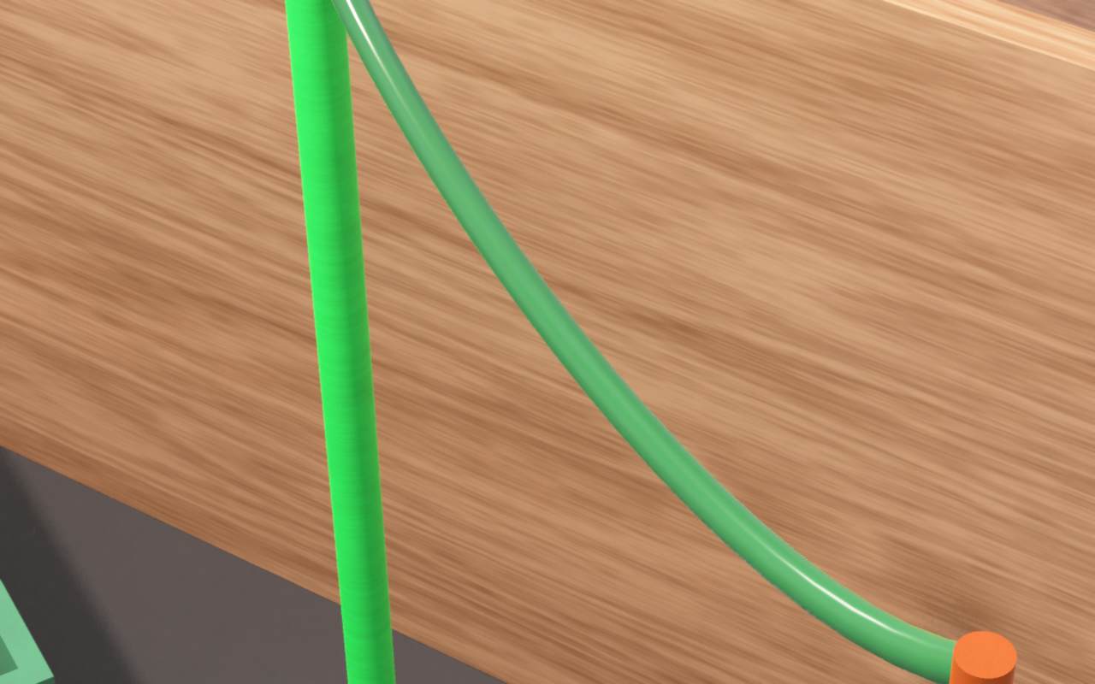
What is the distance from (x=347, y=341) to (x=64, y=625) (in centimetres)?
34.6

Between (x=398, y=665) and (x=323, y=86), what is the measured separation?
15.73 inches

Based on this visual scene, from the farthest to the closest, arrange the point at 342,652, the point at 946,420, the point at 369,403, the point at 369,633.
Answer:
the point at 342,652 > the point at 946,420 > the point at 369,633 > the point at 369,403

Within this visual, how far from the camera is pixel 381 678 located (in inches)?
38.76

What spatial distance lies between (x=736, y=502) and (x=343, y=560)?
32.2 centimetres

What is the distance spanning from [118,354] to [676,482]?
0.743 metres

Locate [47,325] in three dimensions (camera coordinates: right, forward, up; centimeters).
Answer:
(-24.6, 138.0, 0.8)

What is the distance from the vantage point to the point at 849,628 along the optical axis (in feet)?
1.953

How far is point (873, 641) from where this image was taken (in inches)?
23.07

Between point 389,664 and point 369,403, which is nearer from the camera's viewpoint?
point 369,403

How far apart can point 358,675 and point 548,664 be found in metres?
0.344

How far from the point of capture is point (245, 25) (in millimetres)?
1164

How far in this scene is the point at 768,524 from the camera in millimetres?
1171

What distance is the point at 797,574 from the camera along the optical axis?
61.6cm

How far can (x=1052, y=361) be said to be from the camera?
102.8cm

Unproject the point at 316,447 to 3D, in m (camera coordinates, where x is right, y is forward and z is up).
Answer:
(-0.108, 1.316, -0.050)

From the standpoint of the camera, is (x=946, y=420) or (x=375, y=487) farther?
(x=946, y=420)

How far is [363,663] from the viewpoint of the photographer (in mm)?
977

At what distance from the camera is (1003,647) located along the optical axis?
55.2 cm

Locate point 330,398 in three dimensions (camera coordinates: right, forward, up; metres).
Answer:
(-0.069, 0.894, -0.018)

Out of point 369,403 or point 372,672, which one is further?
point 372,672

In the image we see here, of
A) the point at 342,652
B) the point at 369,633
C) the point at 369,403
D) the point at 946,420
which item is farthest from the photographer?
the point at 342,652

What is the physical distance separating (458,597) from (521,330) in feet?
0.631
